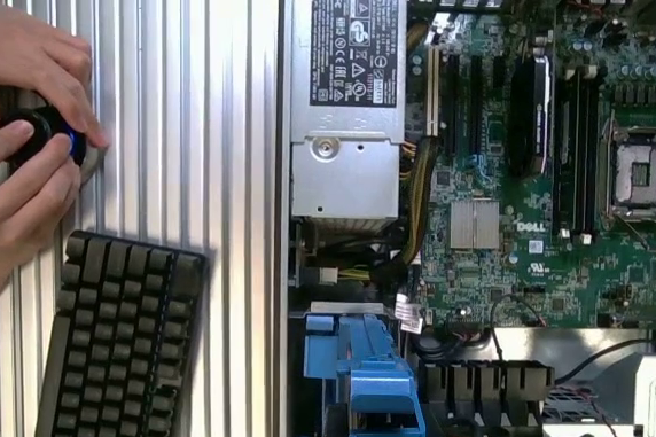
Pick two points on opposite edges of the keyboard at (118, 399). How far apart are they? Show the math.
Physical size ≈ 12.0 cm
Edges: (44, 386), (175, 410)
Size in pixels = √((175 − 44)² + (410 − 386)²) = 133 px
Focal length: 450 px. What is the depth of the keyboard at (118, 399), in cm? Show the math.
Depth = focal length × physical size / size in pixels = 450 × 12.0 / 133 = 40.6 cm
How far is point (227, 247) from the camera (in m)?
0.437
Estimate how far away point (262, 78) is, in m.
0.431
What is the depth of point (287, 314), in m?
0.263
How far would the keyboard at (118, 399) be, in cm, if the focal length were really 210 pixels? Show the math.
Depth = focal length × physical size / size in pixels = 210 × 12.0 / 133 = 18.9 cm
